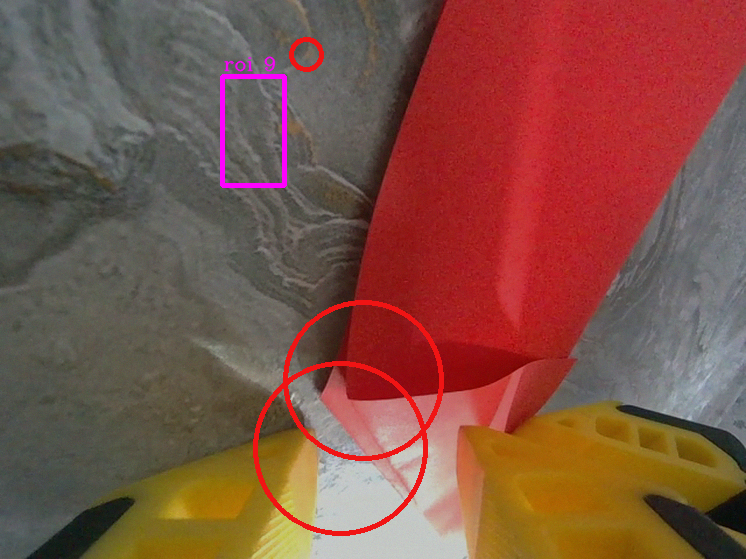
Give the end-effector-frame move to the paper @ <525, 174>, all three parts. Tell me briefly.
I'd say 2.7 centimetres right, 5.2 centimetres up and 2.1 centimetres forward.
